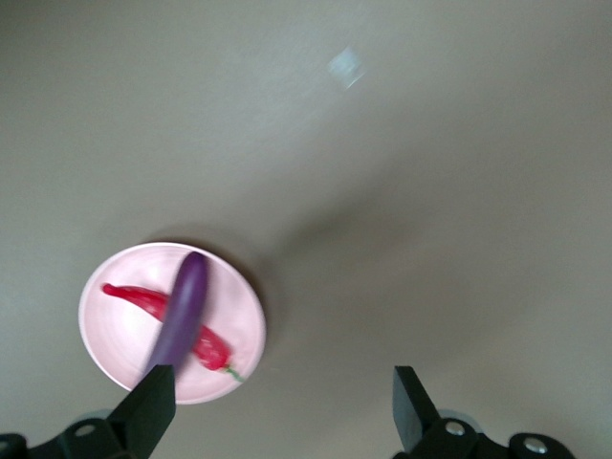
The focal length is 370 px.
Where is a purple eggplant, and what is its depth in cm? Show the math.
Position in the image: (177, 337)
Edges: (165, 313), (200, 324)
Span in the image = √((200 - 165)² + (324 - 313)²) = 37 px
Actual span ≈ 3.7 cm
Distance from the camera = focal length · actual span / span in the image = 370 · 3.7 / 37 = 37.0 cm
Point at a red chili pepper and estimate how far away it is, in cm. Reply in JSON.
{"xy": [211, 349], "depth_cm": 42.8}
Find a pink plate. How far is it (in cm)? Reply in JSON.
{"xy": [118, 330], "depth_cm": 42.8}
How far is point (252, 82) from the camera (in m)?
0.360
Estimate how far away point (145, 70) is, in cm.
35.5
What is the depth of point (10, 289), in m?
0.420
